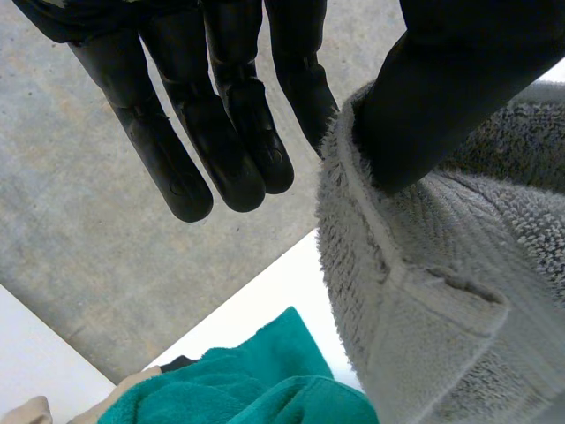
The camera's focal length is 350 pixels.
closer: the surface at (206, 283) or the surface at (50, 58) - The surface at (50, 58)
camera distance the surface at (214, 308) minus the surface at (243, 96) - 0.53 m
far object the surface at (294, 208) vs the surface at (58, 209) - The surface at (294, 208)
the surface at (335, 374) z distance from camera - 0.36 m
